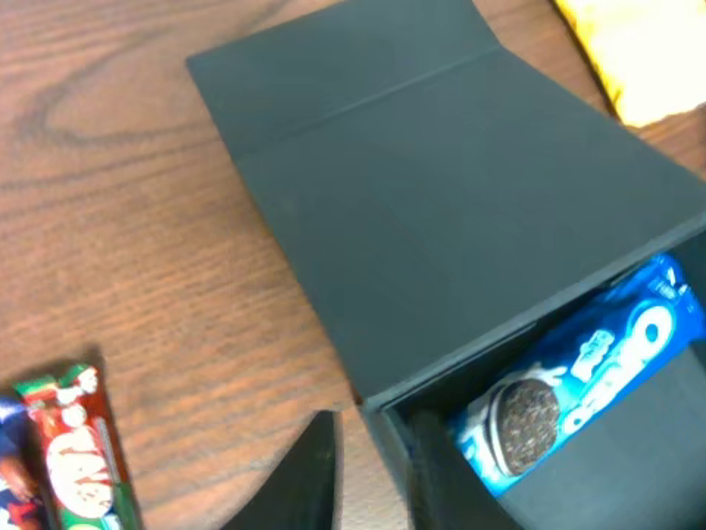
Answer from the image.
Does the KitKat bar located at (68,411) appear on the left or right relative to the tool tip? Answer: left
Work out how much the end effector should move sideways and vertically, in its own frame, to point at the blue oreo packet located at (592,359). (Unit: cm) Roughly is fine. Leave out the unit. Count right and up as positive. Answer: 11, -8
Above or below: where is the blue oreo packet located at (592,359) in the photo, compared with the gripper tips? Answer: above
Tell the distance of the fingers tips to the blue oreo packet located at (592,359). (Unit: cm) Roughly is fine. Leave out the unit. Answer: 19
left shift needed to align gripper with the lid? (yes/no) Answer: no
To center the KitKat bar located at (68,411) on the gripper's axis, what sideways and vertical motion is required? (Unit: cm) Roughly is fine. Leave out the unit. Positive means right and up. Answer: -15, -9
